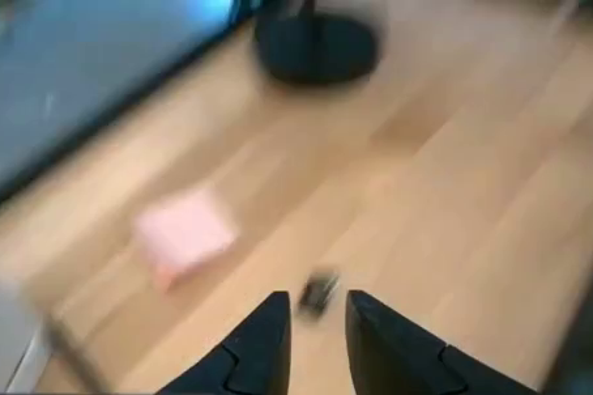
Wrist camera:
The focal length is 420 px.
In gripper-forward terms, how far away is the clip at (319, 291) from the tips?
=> 20.3 cm
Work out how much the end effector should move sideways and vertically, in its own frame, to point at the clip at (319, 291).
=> right by 2.9 cm / down by 9.5 cm
